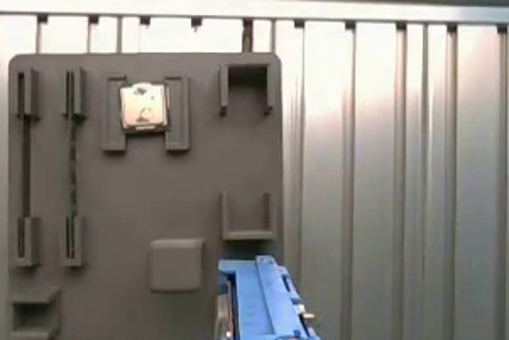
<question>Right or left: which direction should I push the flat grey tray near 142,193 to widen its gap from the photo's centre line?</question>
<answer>left</answer>
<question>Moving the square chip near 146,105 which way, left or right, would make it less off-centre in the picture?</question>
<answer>right</answer>
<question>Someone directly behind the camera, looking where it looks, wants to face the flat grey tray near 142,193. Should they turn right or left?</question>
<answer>left</answer>
